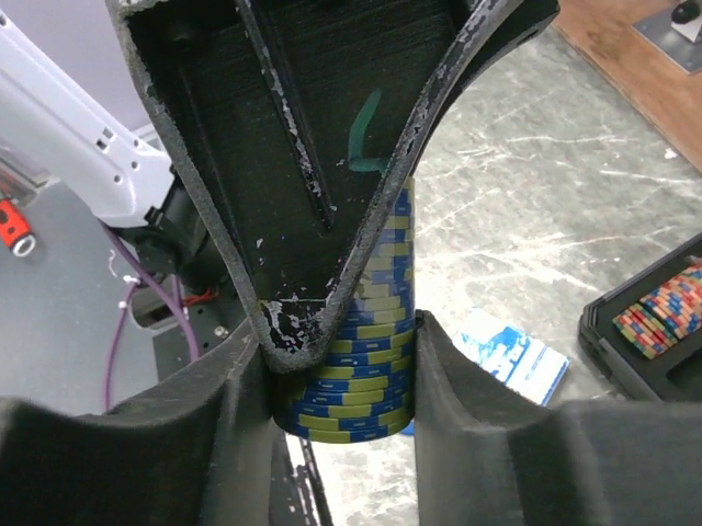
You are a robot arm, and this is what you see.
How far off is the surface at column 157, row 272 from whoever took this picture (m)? ~0.455 m.
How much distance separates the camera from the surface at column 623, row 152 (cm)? ~47.9 cm.
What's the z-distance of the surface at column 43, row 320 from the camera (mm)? ~570 mm.
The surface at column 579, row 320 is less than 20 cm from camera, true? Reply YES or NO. NO.
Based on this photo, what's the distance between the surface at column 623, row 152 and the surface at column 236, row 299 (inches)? ~17.0 in.
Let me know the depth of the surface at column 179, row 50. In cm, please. ~9.5 cm.
